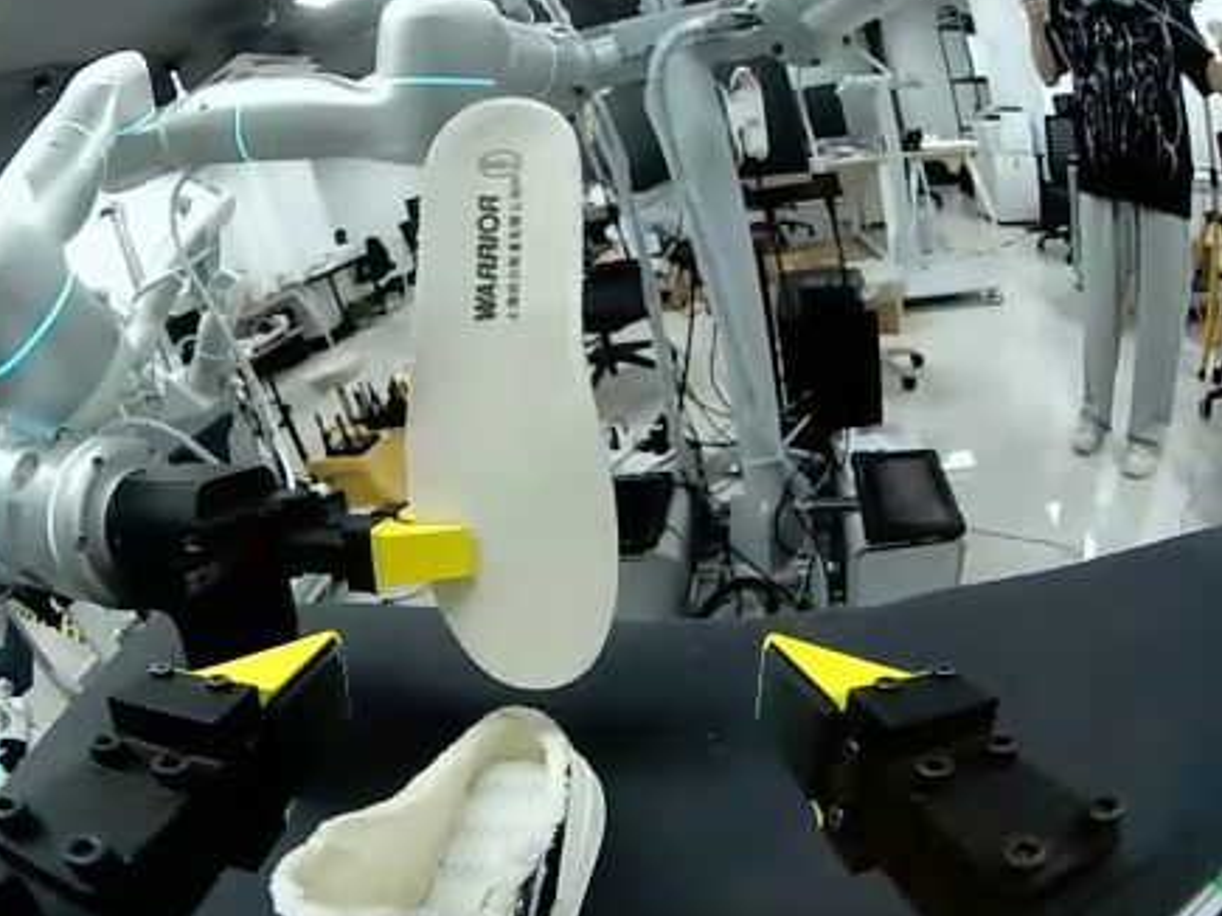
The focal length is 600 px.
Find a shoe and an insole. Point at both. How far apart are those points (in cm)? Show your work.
Shoe: at (434, 900), depth ≈ 21.3 cm
Insole: at (504, 422), depth ≈ 22.7 cm
Offset in the image plane ≈ 22.8 cm
Depth offset = 22.7 − 21.3 = 1.4 cm
Straight-line distance = √(offset in the image plane² + depth offset²) = √(22.8² + 1.4²) = 22.8 cm
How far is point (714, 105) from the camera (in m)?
0.804
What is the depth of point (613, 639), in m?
0.365
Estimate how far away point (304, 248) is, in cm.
580.2
